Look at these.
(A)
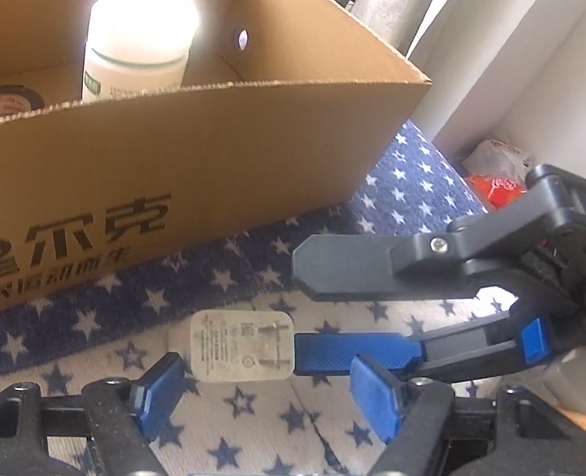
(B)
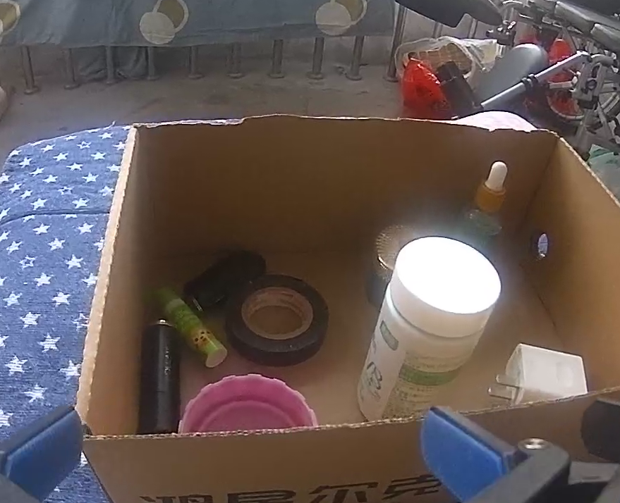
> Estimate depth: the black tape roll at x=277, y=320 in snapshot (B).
34.1 centimetres
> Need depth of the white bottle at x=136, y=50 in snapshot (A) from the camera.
16.6 centimetres
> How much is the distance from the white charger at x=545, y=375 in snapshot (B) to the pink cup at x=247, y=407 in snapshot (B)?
16.6 centimetres
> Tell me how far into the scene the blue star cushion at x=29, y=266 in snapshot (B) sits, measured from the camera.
36.4 centimetres
